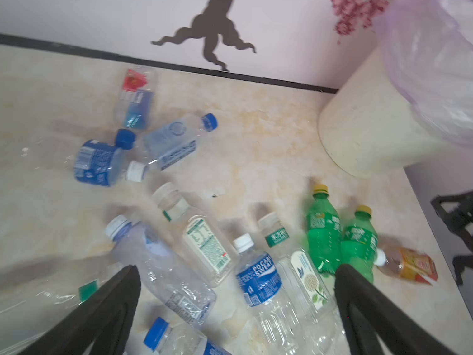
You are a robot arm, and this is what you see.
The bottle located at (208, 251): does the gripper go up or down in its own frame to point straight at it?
Go down.
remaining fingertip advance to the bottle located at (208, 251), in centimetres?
15.3 centimetres forward.
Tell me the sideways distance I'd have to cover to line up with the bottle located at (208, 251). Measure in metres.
About 0.037 metres to the left, I think.
